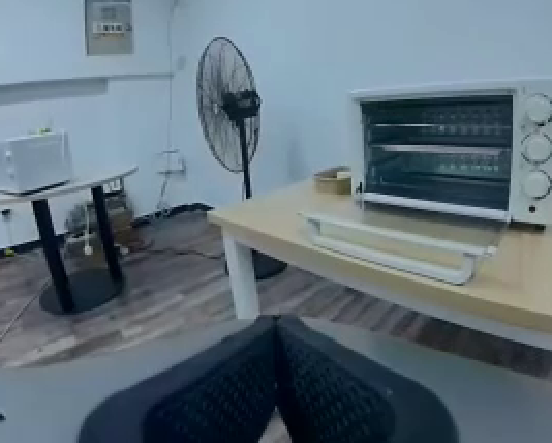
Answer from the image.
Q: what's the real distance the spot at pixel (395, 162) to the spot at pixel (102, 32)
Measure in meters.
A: Somewhere around 2.90 m.
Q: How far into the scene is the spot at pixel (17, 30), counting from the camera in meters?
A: Estimated at 1.81 m.
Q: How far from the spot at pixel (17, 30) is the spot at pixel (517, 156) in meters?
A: They're about 3.22 m apart.
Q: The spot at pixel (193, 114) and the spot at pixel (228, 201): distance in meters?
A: It's about 0.91 m.
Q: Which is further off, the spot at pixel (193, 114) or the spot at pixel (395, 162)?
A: The spot at pixel (193, 114) is further away.
